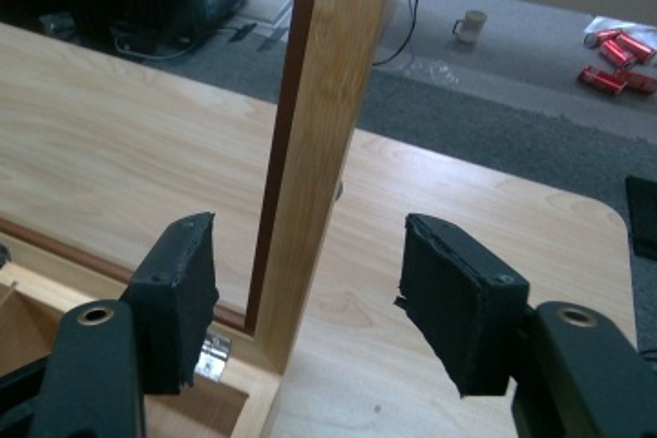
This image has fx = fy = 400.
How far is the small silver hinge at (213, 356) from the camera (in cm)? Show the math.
Physical size ≈ 1.9 cm
Opposite edges: (207, 376), (220, 336)
Apparent size = sqrt((220 - 207)^2 + (376 - 336)^2) = 42 px
Distance from the camera = focal length * physical size / apparent size = 400 * 1.9 / 42 = 18.1 cm
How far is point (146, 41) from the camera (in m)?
1.60
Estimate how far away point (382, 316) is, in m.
0.28
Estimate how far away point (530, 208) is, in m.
0.33
